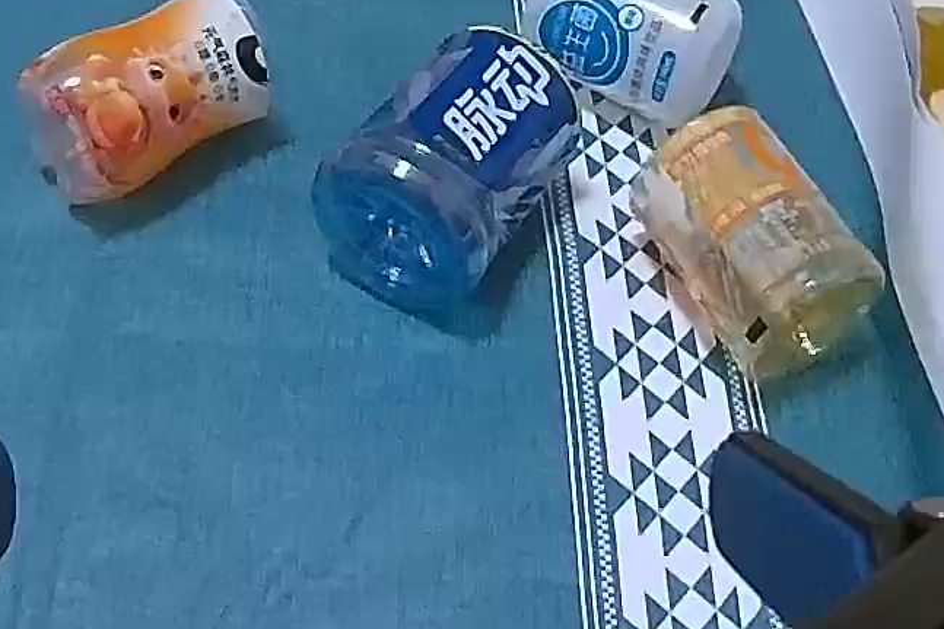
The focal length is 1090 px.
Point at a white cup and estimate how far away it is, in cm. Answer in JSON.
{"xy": [638, 25], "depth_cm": 40.7}
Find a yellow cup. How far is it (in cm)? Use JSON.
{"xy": [762, 237], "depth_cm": 33.3}
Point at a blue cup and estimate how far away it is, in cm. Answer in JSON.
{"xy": [455, 178], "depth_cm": 34.2}
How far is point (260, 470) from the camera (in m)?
0.338
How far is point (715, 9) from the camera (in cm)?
40.3
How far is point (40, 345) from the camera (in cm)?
36.7
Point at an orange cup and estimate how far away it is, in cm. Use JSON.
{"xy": [149, 108], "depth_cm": 37.9}
